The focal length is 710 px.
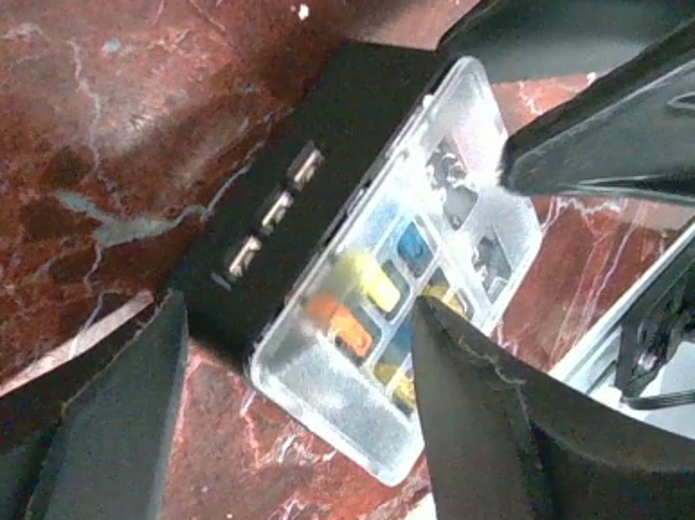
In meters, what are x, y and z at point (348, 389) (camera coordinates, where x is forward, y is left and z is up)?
(0.158, 0.000, -0.029)

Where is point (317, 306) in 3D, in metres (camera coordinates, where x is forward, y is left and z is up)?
(0.144, 0.006, -0.009)

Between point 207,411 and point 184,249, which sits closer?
point 184,249

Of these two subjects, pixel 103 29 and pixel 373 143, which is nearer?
pixel 103 29

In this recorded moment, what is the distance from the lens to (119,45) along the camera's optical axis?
5.17 inches

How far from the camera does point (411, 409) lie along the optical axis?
17.9cm

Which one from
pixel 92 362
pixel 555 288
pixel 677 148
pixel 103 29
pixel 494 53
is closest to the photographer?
pixel 92 362

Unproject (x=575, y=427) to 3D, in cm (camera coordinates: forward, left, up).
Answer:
(8.2, -2.5, -1.9)

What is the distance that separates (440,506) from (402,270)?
53 millimetres

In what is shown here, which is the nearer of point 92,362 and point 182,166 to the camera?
point 92,362

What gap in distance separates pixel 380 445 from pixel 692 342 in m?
0.383

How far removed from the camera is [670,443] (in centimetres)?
7.6

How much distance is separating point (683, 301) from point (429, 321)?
37.2 centimetres

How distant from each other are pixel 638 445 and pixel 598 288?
31.4 centimetres

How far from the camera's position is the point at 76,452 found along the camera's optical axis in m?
0.081

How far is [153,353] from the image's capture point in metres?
0.123

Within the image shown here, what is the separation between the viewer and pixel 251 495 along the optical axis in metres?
0.208

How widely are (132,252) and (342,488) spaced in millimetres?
133

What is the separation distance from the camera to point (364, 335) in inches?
6.21

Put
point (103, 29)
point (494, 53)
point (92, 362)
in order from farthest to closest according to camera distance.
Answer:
point (494, 53), point (103, 29), point (92, 362)

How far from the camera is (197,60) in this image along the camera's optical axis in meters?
0.145

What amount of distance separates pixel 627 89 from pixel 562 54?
1.79 inches

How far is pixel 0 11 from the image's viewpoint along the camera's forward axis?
0.371 feet
